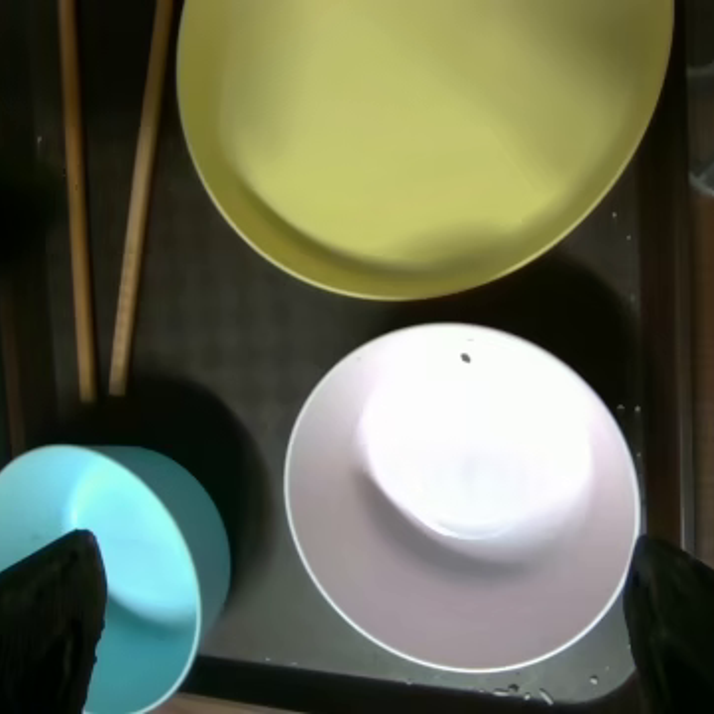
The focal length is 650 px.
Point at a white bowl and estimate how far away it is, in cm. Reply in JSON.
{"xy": [463, 494], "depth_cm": 25.9}
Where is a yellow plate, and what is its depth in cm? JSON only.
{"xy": [417, 127], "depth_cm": 25.3}
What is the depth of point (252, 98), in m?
0.27
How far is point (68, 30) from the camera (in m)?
0.30
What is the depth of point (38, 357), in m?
0.32
